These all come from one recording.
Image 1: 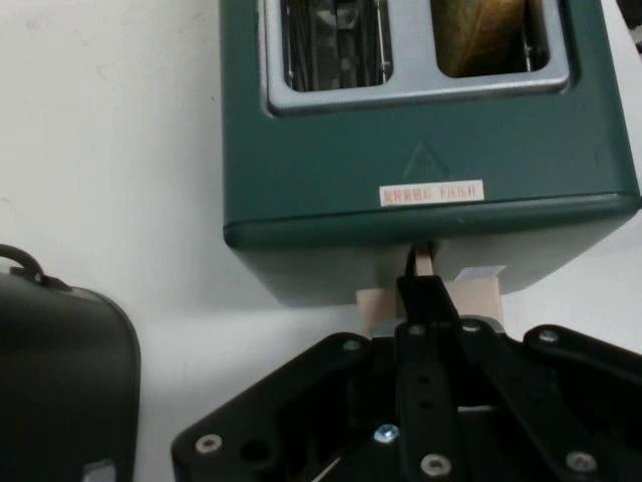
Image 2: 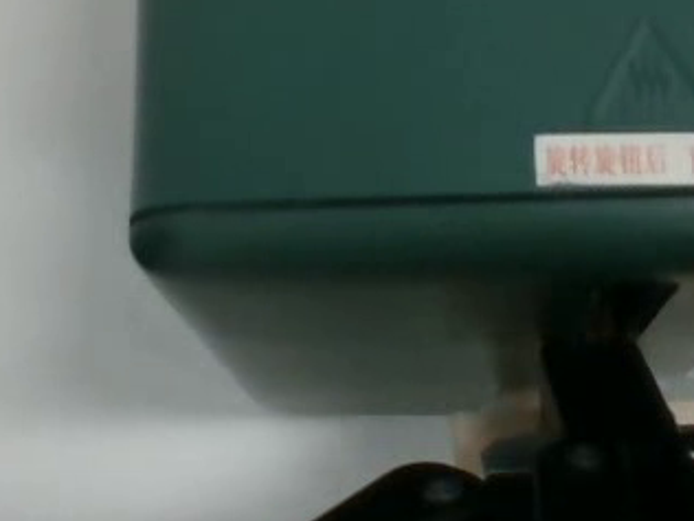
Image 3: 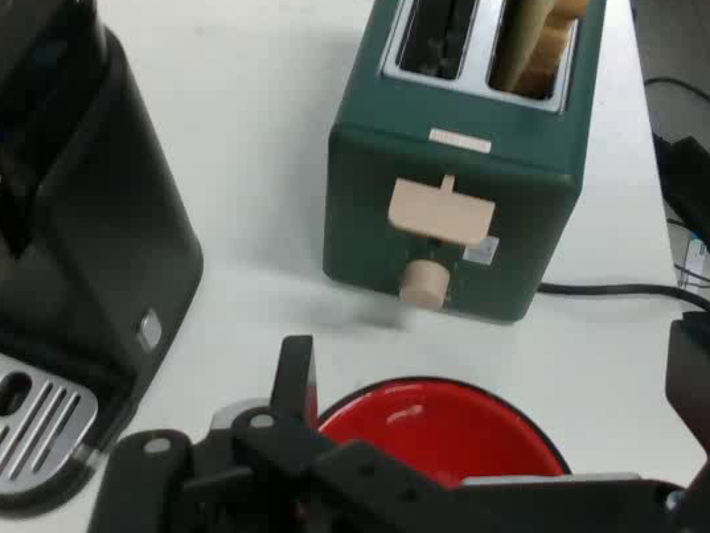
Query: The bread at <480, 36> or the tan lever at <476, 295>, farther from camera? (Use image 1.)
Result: My answer is the tan lever.
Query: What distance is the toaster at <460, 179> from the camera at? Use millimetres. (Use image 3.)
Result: I'd say 396 mm.
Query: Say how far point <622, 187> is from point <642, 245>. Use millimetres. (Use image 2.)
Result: Roughly 7 mm.
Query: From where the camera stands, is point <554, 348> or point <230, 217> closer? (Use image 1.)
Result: Pretty sure it's point <554, 348>.
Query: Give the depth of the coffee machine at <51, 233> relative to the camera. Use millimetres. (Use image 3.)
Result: Close to 335 mm.
